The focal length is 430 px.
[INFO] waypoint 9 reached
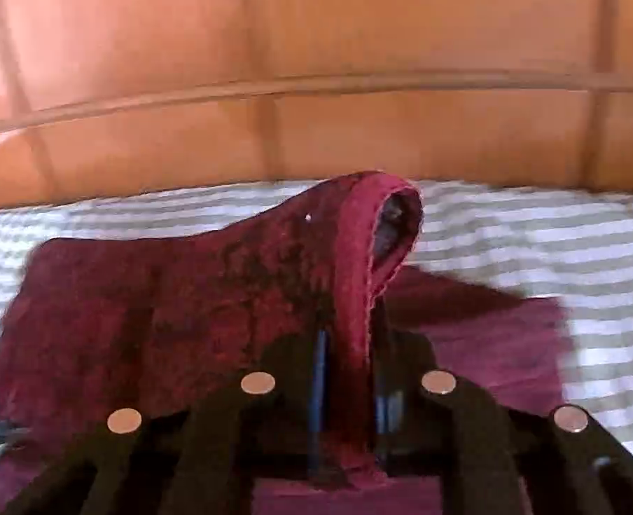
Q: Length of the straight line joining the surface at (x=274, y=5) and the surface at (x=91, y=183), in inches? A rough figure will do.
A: 15 inches.
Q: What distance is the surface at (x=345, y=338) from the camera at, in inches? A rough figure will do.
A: 4 inches.
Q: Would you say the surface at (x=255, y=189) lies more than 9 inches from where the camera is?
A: Yes.
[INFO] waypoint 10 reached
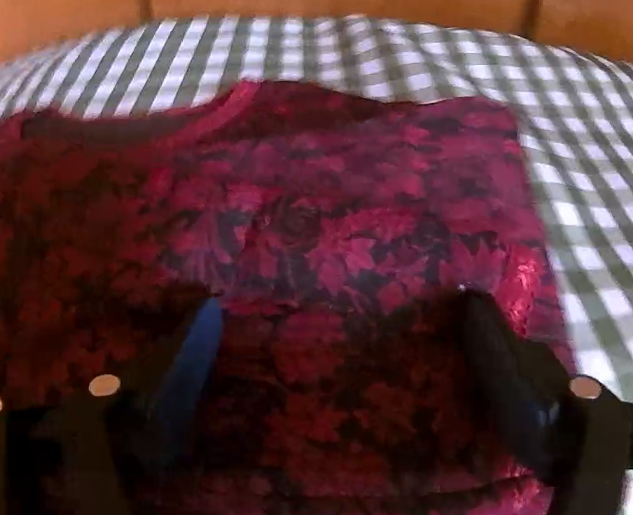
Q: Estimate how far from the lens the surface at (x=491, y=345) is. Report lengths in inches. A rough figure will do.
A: 4 inches.
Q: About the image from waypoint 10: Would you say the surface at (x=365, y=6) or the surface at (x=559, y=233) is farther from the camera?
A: The surface at (x=365, y=6).
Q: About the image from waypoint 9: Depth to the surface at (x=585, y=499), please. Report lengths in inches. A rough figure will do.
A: 2 inches.
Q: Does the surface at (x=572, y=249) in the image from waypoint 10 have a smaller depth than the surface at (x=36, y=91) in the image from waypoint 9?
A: Yes.
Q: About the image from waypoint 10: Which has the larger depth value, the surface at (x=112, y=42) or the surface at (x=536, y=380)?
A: The surface at (x=112, y=42).
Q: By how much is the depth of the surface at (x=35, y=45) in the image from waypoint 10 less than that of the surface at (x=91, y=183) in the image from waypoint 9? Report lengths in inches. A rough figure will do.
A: 8 inches.
